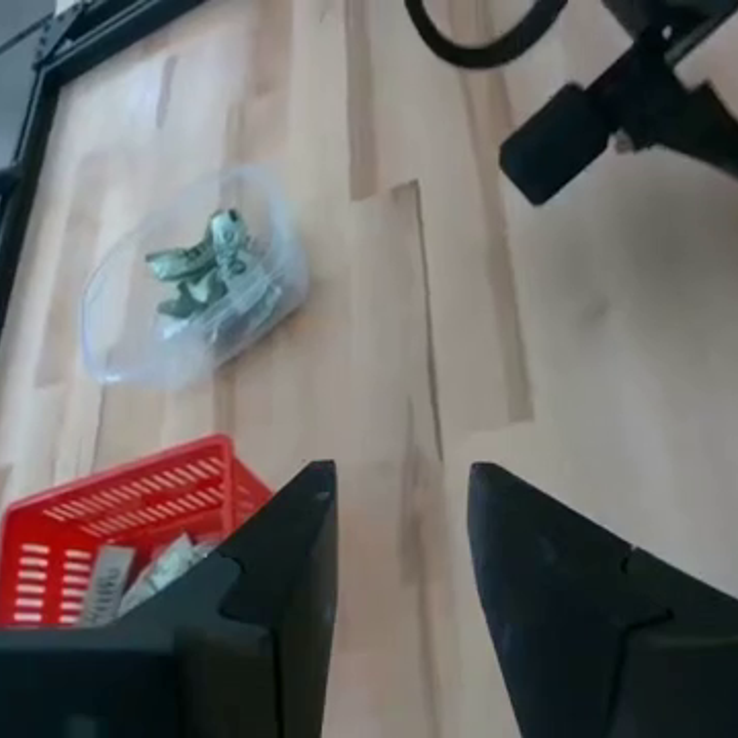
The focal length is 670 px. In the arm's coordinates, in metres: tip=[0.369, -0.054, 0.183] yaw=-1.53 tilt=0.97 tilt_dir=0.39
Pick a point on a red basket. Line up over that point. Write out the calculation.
Red basket: at (189, 493)
Where the gripper would land: (585, 647)
Error right in the picture ≈ -0.173 m
Error up in the picture ≈ 0.081 m
Picture right, in the arm's axes = (cos(yaw), sin(yaw)) = (cos(-1.53), sin(-1.53)) = (0.041, -0.999)
Picture up, in the arm's axes = (-sin(yaw), cos(yaw)) = (0.999, 0.041)
Move = error right × picture right + error up × picture up = -0.173 × (0.041, -0.999) + 0.081 × (0.999, 0.041) = (0.074, 0.176) m
Target = tip + move = (0.369, -0.054) + (0.074, 0.176) = (0.443, 0.122) m
Length of the move = √(0.074² + 0.176²) = 0.191 m
Lined up before the move (within 0.02 m)? 0.191 ≥ 0.02, so no
